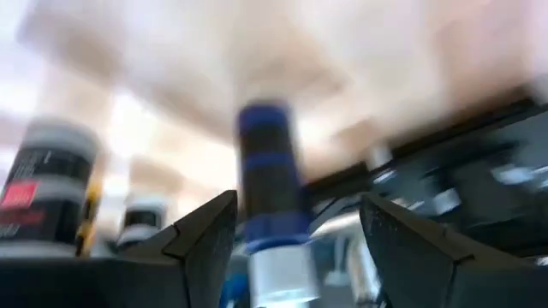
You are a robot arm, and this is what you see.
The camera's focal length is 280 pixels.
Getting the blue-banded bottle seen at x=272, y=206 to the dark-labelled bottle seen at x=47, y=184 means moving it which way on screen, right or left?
left

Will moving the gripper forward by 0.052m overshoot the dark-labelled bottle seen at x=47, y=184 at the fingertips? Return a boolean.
true

